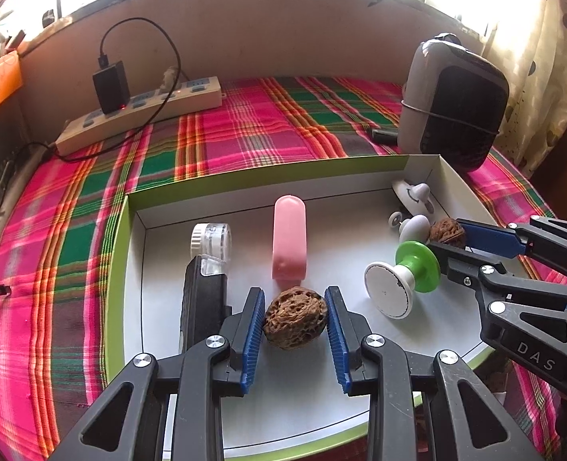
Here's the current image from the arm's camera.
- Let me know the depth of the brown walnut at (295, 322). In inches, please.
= 3.8
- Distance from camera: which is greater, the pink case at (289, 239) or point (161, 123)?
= point (161, 123)
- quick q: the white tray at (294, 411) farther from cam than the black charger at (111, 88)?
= Nope.
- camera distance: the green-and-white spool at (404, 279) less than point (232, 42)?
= Yep.
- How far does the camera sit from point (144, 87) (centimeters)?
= 31.3
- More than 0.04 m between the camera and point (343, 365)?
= Yep.
